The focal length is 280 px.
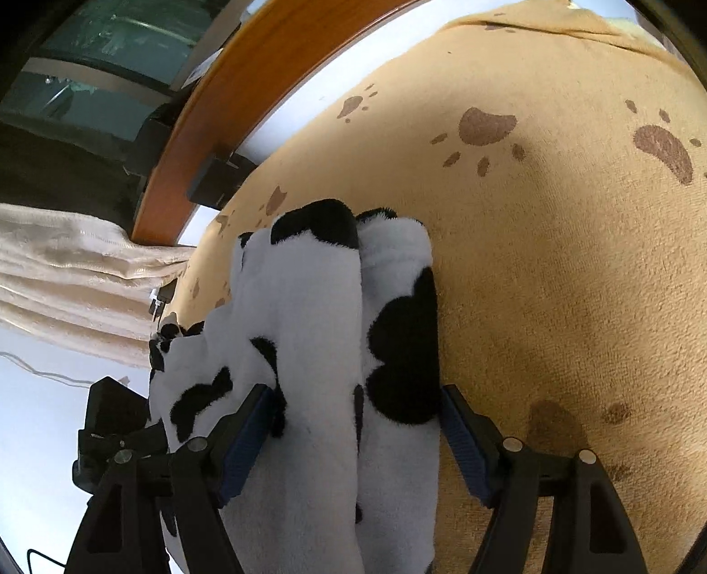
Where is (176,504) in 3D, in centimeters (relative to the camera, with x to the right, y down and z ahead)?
(-4.4, 5.2, 4.2)

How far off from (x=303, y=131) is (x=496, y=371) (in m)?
0.35

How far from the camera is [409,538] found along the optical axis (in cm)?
8.0

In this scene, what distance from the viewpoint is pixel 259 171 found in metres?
0.38

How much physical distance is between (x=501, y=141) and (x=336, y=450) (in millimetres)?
175

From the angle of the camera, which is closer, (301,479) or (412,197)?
(301,479)

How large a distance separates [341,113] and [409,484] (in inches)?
13.05

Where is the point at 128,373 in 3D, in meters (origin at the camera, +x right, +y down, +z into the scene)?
(-1.132, 0.405, 1.005)

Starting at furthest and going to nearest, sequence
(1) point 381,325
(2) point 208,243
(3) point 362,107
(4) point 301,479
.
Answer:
(2) point 208,243 → (3) point 362,107 → (1) point 381,325 → (4) point 301,479

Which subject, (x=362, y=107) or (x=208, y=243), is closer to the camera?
(x=362, y=107)

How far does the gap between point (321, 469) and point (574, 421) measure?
0.319 feet

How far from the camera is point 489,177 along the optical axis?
12.8 centimetres

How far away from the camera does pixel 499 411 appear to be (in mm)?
91

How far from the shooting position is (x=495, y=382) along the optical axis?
9.7cm

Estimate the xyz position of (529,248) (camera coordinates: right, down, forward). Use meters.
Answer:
(0.076, -0.018, 0.103)

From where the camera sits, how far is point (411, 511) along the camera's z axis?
8.6 cm

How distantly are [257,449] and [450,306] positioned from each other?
10.2 centimetres

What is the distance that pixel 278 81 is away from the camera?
0.28 m

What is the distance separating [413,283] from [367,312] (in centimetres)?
2.5

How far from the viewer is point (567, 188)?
0.317ft

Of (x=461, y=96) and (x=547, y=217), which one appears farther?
(x=461, y=96)

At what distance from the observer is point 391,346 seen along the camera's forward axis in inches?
4.66

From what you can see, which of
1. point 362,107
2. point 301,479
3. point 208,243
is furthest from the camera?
point 208,243
